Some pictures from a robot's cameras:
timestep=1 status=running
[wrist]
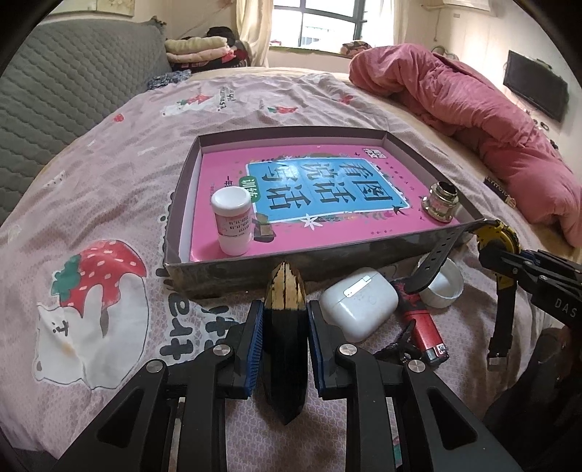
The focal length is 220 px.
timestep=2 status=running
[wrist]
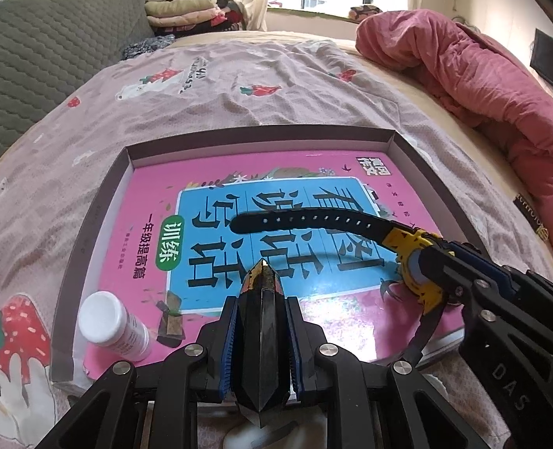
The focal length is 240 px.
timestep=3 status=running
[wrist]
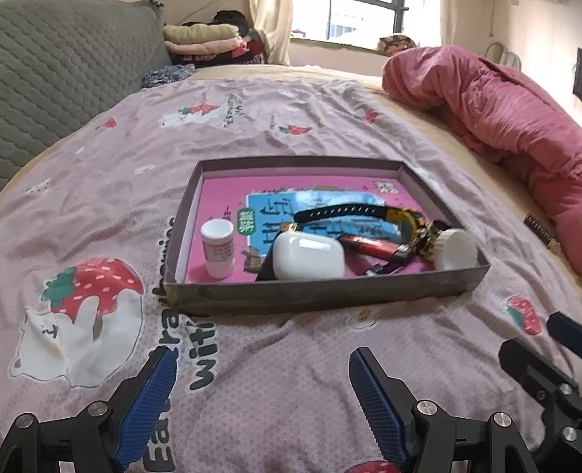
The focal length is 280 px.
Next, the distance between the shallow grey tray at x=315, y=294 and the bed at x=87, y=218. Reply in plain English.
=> The shallow grey tray at x=315, y=294 and the bed at x=87, y=218 sit about 0.293 meters from each other.
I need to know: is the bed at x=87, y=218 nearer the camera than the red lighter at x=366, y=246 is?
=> nope
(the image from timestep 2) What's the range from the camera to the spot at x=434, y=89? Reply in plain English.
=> The spot at x=434, y=89 has a depth from the camera of 0.572 meters.
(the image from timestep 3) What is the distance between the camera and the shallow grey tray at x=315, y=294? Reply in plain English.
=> The scene depth at the shallow grey tray at x=315, y=294 is 0.214 meters.
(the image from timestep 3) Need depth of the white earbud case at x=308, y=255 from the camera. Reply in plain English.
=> The depth of the white earbud case at x=308, y=255 is 0.213 meters.
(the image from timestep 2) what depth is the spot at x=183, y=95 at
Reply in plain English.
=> The scene depth at the spot at x=183, y=95 is 0.357 meters.
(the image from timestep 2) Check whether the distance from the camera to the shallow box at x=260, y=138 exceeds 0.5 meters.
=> nope
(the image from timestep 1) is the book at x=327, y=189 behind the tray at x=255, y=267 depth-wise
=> yep
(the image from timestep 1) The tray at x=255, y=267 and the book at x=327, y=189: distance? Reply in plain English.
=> The actual distance between the tray at x=255, y=267 and the book at x=327, y=189 is close to 0.134 meters.
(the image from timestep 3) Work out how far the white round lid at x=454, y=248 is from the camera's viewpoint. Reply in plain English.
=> The camera is separated from the white round lid at x=454, y=248 by 0.239 meters.
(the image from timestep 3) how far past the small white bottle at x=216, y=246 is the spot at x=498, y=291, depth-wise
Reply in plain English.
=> Relative to the camera, the spot at x=498, y=291 is deeper than the small white bottle at x=216, y=246 by 0.037 meters.
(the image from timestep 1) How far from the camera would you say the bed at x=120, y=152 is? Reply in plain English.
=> The range from the camera to the bed at x=120, y=152 is 0.285 meters.
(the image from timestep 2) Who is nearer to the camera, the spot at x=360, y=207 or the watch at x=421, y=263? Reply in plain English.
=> Measured from the camera, the closer of the spot at x=360, y=207 and the watch at x=421, y=263 is the watch at x=421, y=263.
